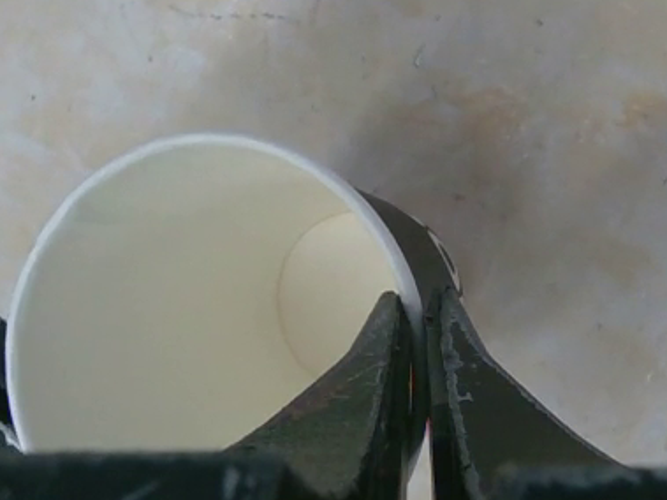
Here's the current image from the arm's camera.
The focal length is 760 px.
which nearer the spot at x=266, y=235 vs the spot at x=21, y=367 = The spot at x=21, y=367
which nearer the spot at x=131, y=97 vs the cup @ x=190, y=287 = The cup @ x=190, y=287
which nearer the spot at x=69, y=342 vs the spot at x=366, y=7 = The spot at x=69, y=342
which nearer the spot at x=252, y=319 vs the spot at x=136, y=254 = The spot at x=136, y=254
